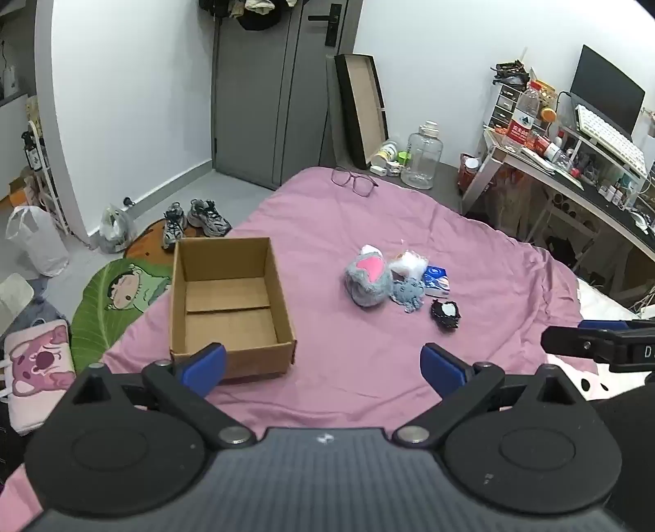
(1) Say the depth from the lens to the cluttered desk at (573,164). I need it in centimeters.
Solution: About 73.1 cm.
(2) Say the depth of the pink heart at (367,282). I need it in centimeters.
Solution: About 49.3 cm.
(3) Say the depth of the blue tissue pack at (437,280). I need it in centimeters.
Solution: About 56.7 cm.
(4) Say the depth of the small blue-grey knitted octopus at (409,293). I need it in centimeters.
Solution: About 53.8 cm.
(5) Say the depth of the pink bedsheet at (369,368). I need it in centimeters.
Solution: About 44.4 cm.
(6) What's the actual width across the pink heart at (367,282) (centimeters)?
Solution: Approximately 8.8 cm.
